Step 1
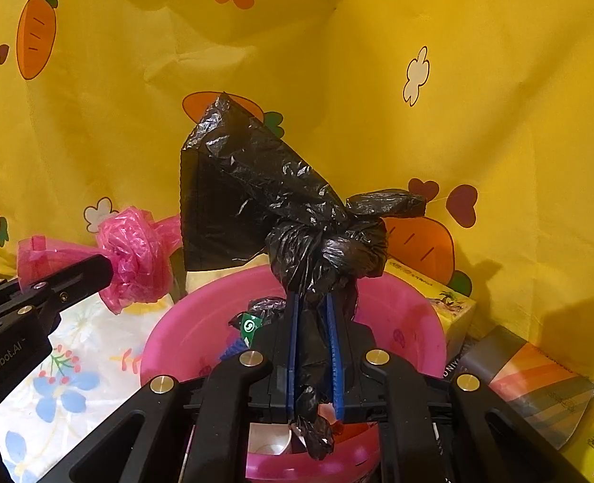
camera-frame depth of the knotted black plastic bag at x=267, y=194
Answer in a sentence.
The camera is 141 millimeters from the knotted black plastic bag at x=267, y=194.

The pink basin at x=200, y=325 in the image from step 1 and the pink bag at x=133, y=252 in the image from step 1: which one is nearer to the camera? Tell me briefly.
The pink bag.

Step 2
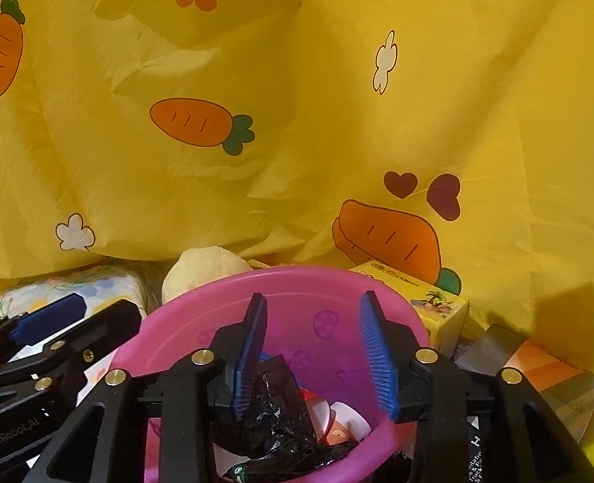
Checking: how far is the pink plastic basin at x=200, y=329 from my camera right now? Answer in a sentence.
The depth is 280 millimeters.

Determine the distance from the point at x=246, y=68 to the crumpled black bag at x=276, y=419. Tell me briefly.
About 444 millimeters apart.

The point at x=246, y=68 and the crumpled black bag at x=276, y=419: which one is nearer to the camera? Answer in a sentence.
I'd say the crumpled black bag at x=276, y=419.

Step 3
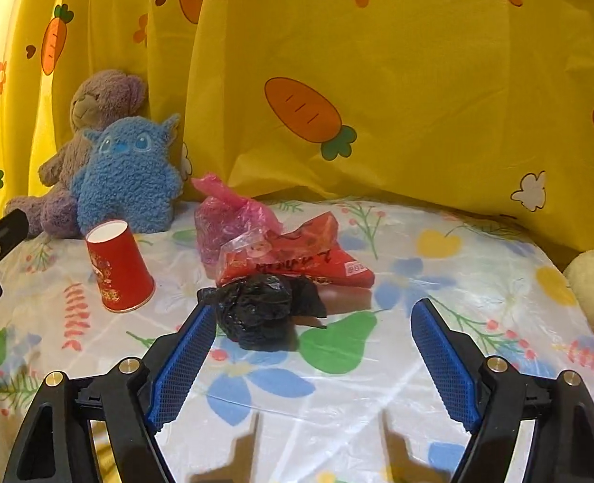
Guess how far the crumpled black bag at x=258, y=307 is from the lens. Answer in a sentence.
That's 216 millimeters.

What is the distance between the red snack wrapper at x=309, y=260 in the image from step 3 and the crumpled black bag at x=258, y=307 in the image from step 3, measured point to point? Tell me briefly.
approx 56 millimeters

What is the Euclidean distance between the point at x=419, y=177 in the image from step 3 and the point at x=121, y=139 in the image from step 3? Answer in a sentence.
They're about 457 millimeters apart.

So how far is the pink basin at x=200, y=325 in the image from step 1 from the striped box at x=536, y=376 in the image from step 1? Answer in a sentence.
I get 344 millimeters.

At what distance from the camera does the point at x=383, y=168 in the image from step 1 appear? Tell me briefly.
Roughly 355 millimeters.

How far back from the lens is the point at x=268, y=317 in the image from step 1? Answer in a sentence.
I'd estimate 124 millimeters.

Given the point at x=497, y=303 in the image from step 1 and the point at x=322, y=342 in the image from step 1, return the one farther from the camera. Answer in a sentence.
The point at x=497, y=303 in the image from step 1 is the farther one.

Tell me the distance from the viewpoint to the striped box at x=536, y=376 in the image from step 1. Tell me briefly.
Looks like 192 millimeters.

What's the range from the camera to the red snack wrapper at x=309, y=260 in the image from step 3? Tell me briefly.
Around 237 millimeters.

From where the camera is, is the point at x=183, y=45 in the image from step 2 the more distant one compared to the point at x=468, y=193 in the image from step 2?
yes

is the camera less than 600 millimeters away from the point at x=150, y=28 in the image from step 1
yes

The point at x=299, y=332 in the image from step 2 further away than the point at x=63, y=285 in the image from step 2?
no

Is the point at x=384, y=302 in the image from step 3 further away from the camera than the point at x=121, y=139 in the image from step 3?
no

